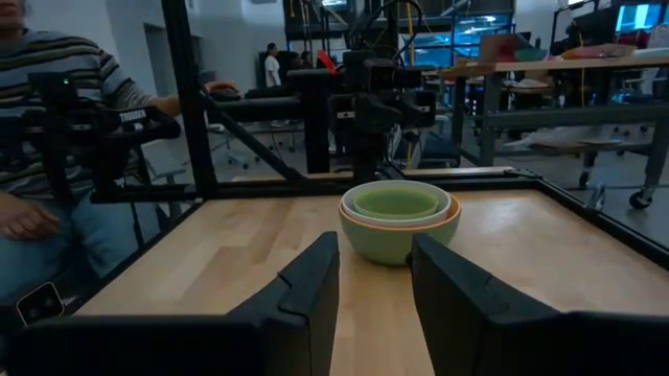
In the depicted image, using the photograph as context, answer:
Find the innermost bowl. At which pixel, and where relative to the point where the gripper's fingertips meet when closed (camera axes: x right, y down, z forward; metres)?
(397, 202), offset (0.090, 0.002, 0.440)

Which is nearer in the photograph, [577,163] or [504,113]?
[504,113]

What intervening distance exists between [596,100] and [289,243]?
2496 mm

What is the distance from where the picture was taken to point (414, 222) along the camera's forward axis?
16.78 inches

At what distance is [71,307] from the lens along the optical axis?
0.393 meters

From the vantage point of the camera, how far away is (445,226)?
43.8 centimetres

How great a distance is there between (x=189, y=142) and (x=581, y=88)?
2.405 meters

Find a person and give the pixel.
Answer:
(50, 56)

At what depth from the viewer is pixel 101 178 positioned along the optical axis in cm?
74.9

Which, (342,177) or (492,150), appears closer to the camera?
(342,177)

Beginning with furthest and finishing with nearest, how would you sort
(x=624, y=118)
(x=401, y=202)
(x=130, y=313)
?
(x=624, y=118), (x=401, y=202), (x=130, y=313)

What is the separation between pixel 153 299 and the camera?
41.5 cm

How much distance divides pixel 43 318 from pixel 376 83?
0.548m

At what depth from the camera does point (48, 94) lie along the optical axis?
57.4 cm

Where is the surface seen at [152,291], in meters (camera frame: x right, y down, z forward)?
(-0.234, 0.131, 0.429)

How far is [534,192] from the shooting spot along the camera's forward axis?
2.302ft

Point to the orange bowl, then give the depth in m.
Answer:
[452,217], 0.446 m

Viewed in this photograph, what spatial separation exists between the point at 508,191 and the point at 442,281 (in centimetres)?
72.9

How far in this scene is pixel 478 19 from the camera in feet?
14.784

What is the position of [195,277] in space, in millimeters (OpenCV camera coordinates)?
(-189, 119, 456)
